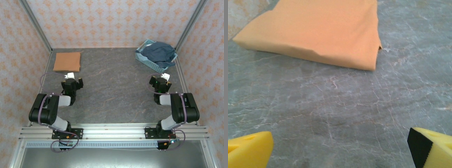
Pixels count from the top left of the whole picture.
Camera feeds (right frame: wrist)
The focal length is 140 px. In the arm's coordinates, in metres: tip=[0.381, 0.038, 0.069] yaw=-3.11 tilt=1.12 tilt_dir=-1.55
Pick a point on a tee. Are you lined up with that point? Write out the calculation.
Tee: at (322, 31)
Spot straight below the gripper: (340, 153)
Offset right in the image ≈ -0.027 m
Offset up in the image ≈ 0.170 m
Image right, in the arm's axes = (cos(yaw), sin(yaw)) = (cos(-3.11), sin(-3.11)) = (-1.000, -0.032)
Image up, in the arm's axes = (-sin(yaw), cos(yaw)) = (0.032, -1.000)
Move = offset right · image right + offset up · image up = -0.027 · (-1.000, -0.032) + 0.170 · (0.032, -1.000) = (0.032, -0.169) m
Goal = tip + move = (0.381, 0.038) + (0.032, -0.169) = (0.413, -0.131) m
Distance to move = √(0.032² + (-0.169)²) = 0.172 m
Lined up (within 0.02 m)? 0.172 ≥ 0.02, so no
